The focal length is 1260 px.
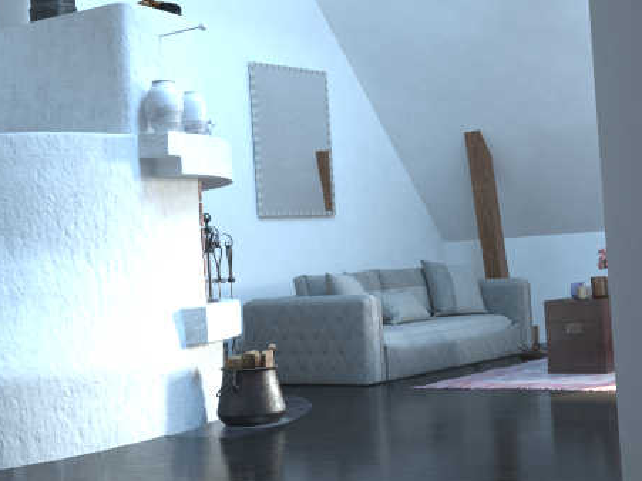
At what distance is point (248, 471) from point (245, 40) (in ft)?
16.5

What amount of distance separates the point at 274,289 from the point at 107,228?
3359 millimetres

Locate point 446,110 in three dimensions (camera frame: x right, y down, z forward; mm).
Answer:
(1057, -1100, 10641)

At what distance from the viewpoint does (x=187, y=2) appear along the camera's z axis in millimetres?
9162

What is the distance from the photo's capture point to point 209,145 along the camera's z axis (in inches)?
277

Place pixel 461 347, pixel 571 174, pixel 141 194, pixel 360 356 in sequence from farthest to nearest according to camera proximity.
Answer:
pixel 571 174 → pixel 461 347 → pixel 360 356 → pixel 141 194

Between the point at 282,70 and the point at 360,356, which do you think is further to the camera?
the point at 282,70

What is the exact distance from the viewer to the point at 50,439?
597 cm

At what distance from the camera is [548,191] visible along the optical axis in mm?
10787

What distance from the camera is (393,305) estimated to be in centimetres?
951

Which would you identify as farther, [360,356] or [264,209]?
[264,209]

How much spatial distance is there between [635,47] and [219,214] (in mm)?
6364

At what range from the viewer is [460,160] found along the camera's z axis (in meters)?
11.0

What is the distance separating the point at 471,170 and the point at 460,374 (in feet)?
8.21

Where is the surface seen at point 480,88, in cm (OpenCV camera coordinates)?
(131, -124, 1032)

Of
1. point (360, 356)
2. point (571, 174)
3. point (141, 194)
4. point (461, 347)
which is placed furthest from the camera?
point (571, 174)

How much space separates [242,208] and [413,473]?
476 cm

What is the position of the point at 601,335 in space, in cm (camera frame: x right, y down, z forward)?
(183, 62, 825)

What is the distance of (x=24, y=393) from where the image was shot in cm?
590

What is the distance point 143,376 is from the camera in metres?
6.50

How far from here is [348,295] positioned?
28.3 feet

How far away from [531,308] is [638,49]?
8296mm

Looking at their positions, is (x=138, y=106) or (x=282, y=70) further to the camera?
(x=282, y=70)
